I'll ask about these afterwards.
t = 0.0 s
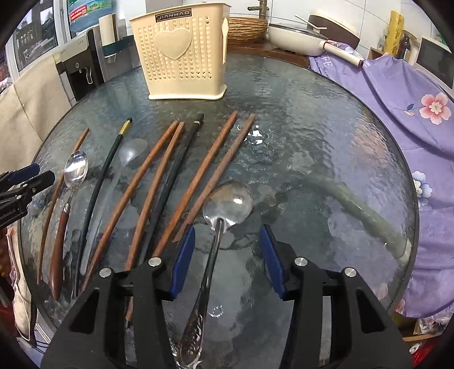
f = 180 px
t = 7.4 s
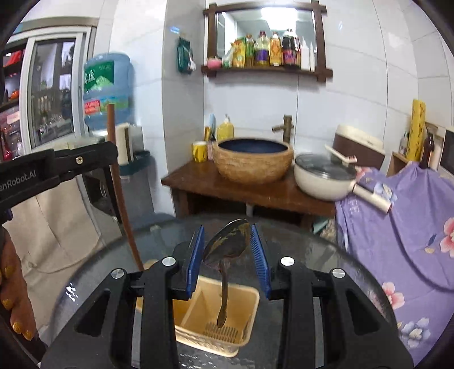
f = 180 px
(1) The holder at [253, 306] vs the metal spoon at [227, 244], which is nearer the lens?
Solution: metal spoon
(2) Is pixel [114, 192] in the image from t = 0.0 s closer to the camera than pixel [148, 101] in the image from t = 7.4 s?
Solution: yep
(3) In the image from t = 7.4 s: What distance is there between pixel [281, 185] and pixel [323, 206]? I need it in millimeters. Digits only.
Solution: 217
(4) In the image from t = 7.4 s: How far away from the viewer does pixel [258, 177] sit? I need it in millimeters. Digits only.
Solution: 700
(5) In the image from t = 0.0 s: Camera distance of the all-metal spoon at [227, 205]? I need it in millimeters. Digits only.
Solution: 131
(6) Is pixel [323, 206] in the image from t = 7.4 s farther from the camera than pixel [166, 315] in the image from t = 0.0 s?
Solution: yep
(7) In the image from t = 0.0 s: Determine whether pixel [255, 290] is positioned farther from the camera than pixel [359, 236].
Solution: nope
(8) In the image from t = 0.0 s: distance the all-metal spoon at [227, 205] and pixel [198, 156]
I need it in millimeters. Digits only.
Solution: 71
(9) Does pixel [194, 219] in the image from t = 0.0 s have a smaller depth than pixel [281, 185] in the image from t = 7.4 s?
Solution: yep
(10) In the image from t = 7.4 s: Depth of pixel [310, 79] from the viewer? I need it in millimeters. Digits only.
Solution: 780
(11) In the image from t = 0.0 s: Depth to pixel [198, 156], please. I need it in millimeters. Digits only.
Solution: 178
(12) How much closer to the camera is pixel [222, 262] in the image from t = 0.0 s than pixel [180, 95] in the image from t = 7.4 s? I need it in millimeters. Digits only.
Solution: 712
